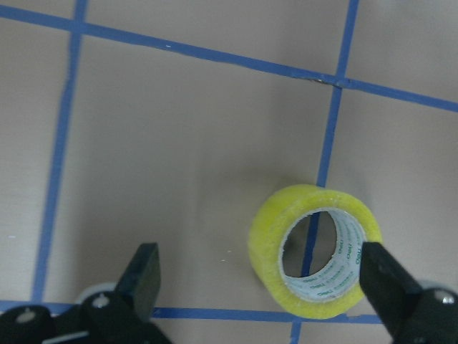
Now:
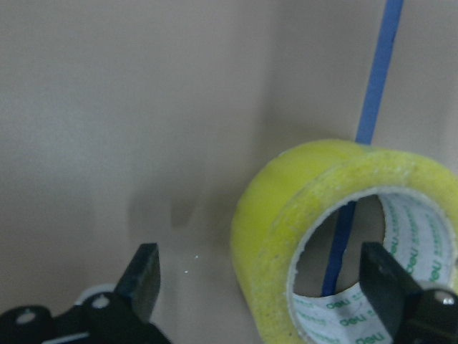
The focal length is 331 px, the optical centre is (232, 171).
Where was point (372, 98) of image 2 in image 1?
[324, 161]
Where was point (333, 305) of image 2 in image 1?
[307, 280]
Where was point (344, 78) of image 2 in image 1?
[308, 151]
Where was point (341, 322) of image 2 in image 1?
[311, 287]
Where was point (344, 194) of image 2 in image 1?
[305, 211]
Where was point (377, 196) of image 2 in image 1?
[329, 214]
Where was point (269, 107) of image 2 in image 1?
[267, 169]
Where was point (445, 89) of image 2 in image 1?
[367, 155]
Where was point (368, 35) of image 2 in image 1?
[319, 128]
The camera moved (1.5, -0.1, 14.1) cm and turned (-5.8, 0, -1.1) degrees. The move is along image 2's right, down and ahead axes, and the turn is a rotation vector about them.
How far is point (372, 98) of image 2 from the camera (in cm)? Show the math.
In image 1: (324, 161)
Lens distortion: small
Without the rotation = (324, 161) rotated by (5.8, 0, 1.1) degrees = (325, 129)
Parallax in x = 325 - 372 = -47 px
Pixels from centre = 325 - 232 = 93 px
Depth = (focal length * move right - pixels from centre * move ahead) / parallax = (331 * 1.5 - 93 * 14.1) / (-47) = (496.5 - 1311.3) / (-47) = -814.8 / (-47) = 17.3 cm
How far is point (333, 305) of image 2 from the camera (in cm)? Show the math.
In image 1: (307, 280)
Lens distortion: small
Without the rotation = (307, 280) rotated by (5.8, 0, 1.1) degrees = (303, 245)
Parallax in y = 245 - 305 = -60 px
Pixels from centre = 245 - 171 = 74 px
Depth = (focal length * move down - pixels from centre * move ahead) / parallax = (331 * (-0.1) - 74 * 14.1) / (-60) = (-33.1 - 1043.4) / (-60) = -1076.5 / (-60) = 17.9 cm
